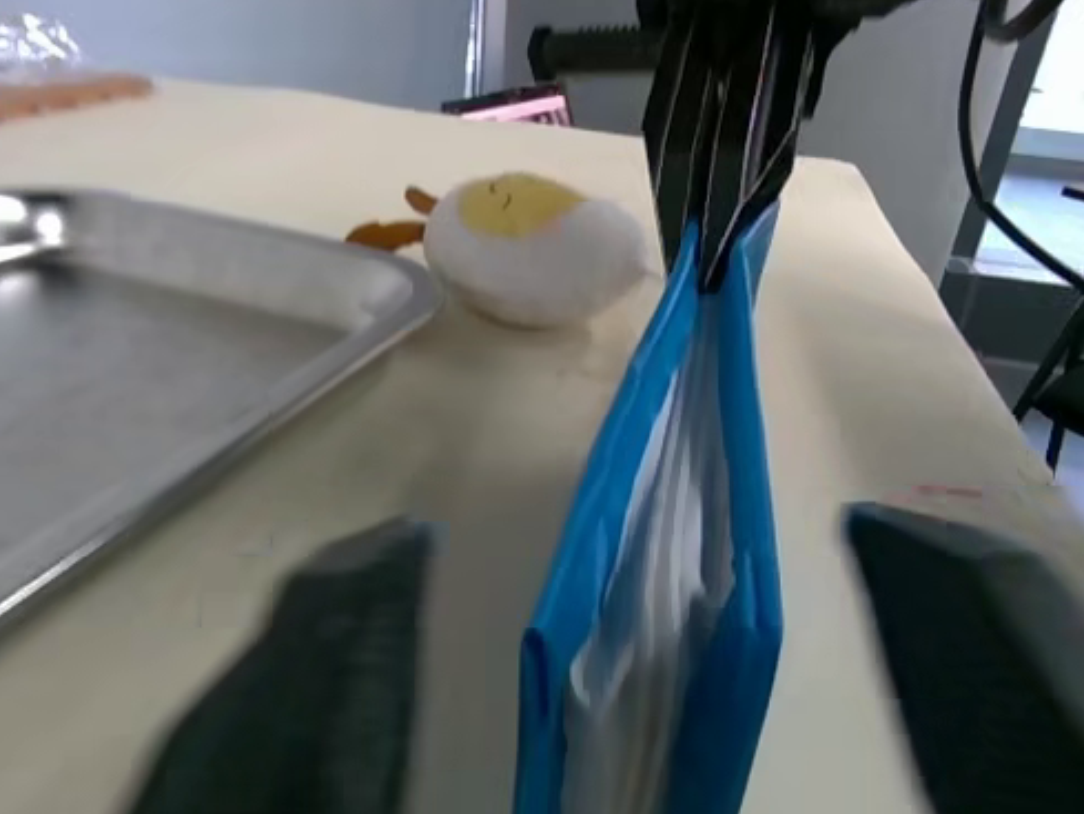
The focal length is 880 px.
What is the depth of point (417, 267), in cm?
31.4
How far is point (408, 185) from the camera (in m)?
0.491
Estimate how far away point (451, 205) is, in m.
0.323
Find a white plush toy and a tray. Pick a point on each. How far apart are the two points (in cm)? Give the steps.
White plush toy: pixel (539, 256), depth ≈ 31.0 cm
Tray: pixel (65, 360), depth ≈ 29.1 cm
Gap across the image ≈ 16.4 cm
Depth gap = 31.0 - 29.1 = 1.9 cm
Total distance = √(gap across the image² + depth gap²) = √(16.4² + 1.9²) = 16.5 cm
